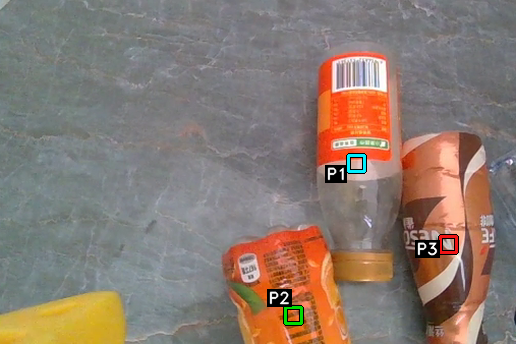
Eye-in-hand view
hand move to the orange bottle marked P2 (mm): 13 to the left, 93 down and 79 forward
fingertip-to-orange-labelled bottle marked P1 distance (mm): 160
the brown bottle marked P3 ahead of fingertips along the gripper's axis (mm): 128
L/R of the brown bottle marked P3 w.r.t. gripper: right
